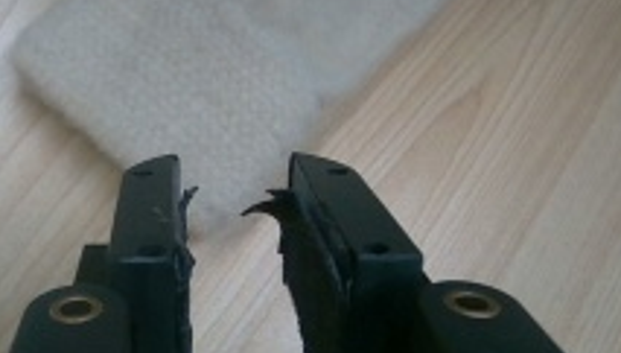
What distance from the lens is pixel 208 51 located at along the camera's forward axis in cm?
18.8

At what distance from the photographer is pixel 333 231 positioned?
0.288 ft

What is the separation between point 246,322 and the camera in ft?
0.552

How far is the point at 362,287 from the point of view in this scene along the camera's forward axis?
0.263 feet

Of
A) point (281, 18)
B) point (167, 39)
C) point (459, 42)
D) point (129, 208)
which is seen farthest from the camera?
point (459, 42)

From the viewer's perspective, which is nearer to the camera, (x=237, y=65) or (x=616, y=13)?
(x=237, y=65)

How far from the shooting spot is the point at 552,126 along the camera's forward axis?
0.769 ft

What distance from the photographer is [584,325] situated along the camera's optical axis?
0.697 feet

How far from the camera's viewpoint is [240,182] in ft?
0.578

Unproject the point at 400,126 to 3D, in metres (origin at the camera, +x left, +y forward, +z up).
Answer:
(-0.027, 0.210, 0.015)

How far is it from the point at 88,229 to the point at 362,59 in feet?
0.342

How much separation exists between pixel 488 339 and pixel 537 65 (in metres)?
0.187

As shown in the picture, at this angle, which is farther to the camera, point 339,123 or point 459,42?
point 459,42

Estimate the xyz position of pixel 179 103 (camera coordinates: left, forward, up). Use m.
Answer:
(0.037, 0.177, 0.021)

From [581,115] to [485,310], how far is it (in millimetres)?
181

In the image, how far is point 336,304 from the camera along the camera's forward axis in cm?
8.3

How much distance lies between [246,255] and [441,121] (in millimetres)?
82

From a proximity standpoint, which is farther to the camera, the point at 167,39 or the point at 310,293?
the point at 167,39

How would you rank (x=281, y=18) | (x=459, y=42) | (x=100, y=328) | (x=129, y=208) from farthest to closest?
(x=459, y=42) > (x=281, y=18) > (x=129, y=208) > (x=100, y=328)

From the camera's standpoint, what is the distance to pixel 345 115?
0.666 ft

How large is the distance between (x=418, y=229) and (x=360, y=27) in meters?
0.068

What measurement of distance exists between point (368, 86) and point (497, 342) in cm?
14.6

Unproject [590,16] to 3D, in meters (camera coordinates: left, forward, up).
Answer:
(-0.101, 0.260, 0.058)
